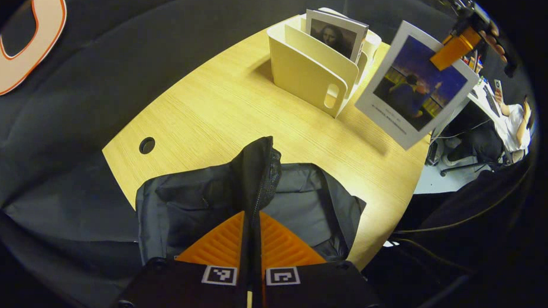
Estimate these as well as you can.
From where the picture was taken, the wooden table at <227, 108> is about 503 mm away.
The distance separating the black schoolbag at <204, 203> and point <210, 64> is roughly 551 mm.
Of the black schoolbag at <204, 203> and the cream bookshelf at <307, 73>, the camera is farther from the cream bookshelf.
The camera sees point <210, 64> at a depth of 586 mm.
